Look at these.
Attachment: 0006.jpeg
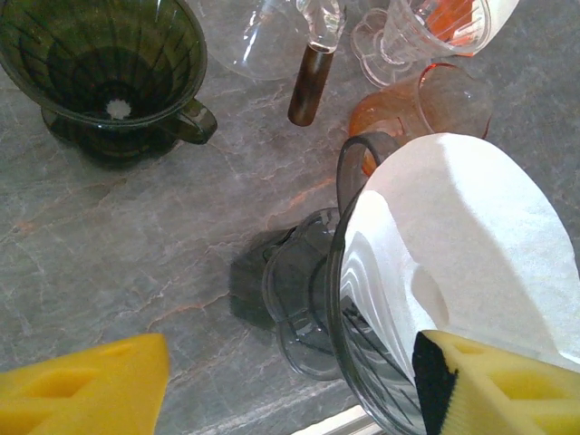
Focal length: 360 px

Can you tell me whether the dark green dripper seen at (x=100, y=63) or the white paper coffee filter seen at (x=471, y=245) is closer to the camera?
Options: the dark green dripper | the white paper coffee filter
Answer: the white paper coffee filter
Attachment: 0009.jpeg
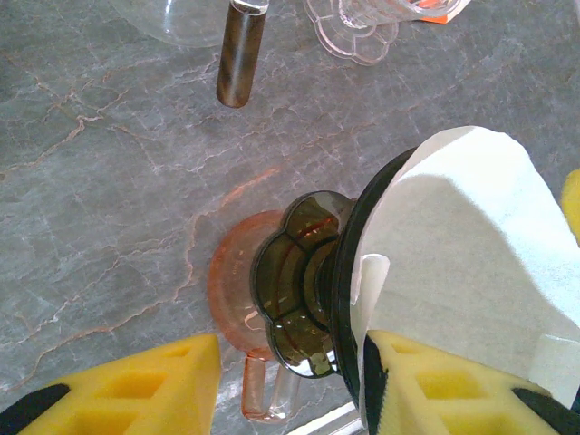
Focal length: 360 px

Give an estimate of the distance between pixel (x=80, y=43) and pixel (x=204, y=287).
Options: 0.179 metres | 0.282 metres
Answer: 0.179 metres
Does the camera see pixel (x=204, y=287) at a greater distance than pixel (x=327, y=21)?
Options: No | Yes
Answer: No
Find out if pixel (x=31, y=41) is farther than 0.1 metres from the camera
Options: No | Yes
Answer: Yes
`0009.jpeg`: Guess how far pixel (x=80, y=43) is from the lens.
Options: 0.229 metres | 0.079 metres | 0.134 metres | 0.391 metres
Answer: 0.229 metres
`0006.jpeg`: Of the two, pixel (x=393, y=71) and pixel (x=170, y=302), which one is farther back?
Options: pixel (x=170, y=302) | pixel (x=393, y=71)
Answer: pixel (x=393, y=71)
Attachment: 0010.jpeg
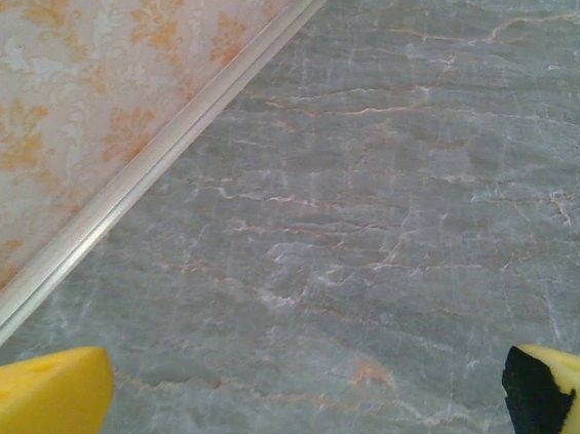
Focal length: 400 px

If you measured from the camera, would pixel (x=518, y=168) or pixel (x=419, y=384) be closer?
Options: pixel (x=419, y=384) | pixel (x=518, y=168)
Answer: pixel (x=419, y=384)
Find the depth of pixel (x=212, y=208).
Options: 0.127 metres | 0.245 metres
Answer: 0.245 metres
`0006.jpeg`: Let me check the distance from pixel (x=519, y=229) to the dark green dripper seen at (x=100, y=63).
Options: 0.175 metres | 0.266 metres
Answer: 0.266 metres
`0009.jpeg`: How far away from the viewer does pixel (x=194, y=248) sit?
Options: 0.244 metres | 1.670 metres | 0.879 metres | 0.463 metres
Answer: 0.244 metres
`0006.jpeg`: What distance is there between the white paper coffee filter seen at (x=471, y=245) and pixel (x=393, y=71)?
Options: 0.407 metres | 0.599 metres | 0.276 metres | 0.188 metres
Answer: 0.276 metres
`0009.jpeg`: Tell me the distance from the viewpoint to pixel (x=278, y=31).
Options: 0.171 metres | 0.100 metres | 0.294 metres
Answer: 0.294 metres
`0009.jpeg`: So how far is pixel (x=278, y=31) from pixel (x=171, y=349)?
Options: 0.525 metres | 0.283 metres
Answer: 0.283 metres
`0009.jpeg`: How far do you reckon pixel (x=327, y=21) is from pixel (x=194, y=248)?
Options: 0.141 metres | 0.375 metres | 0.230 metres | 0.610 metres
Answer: 0.230 metres
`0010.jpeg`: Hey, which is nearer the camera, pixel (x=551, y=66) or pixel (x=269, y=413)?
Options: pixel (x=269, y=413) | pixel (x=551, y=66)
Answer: pixel (x=269, y=413)
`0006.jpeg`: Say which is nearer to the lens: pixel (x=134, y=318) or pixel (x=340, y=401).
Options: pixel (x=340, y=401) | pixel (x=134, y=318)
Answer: pixel (x=134, y=318)
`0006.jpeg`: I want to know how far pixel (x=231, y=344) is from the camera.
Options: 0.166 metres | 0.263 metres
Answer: 0.263 metres
